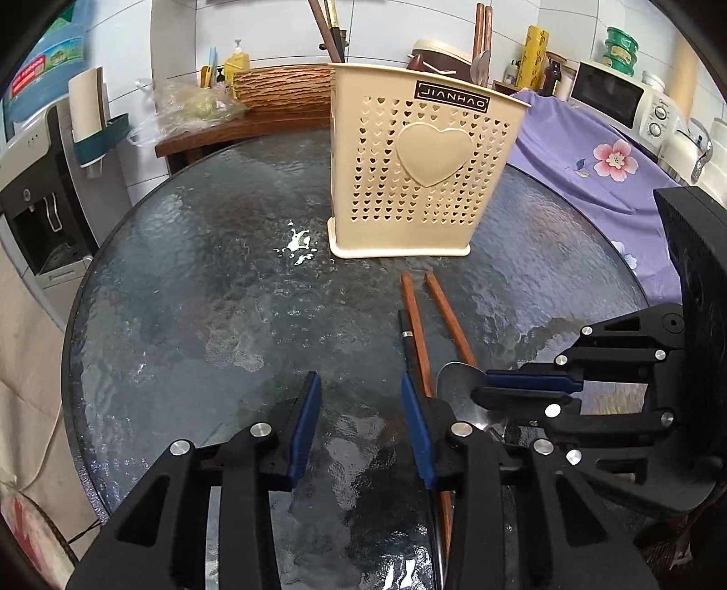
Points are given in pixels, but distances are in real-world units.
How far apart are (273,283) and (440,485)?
188mm

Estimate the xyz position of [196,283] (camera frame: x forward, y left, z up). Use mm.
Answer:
(205, 141, 18)

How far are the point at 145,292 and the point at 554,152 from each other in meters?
1.00

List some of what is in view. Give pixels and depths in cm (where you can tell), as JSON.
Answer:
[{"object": "utensil holder", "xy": [422, 172], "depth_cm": 17.8}, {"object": "plastic bag", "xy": [190, 105], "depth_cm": 48.9}, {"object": "white microwave", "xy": [623, 96]}, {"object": "rippled glass table", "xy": [190, 291]}, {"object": "water dispenser", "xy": [42, 204]}, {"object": "blue bottle", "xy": [49, 59]}]

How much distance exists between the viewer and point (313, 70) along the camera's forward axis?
0.49m

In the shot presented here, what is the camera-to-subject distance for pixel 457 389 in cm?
14.3

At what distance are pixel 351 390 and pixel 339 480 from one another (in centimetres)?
5.6

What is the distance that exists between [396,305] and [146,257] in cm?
25.3

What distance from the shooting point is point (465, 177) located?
189 millimetres

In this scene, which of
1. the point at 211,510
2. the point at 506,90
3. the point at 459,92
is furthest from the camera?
the point at 506,90

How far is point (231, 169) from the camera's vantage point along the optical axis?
34.9cm

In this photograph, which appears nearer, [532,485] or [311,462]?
[532,485]

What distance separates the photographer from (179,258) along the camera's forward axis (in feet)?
0.73

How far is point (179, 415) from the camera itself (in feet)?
0.45

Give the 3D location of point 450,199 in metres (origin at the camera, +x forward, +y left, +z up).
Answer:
(0.204, -0.069, 0.085)

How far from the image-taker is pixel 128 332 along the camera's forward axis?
16.6 centimetres

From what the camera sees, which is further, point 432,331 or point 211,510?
point 432,331

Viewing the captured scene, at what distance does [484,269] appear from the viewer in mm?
248
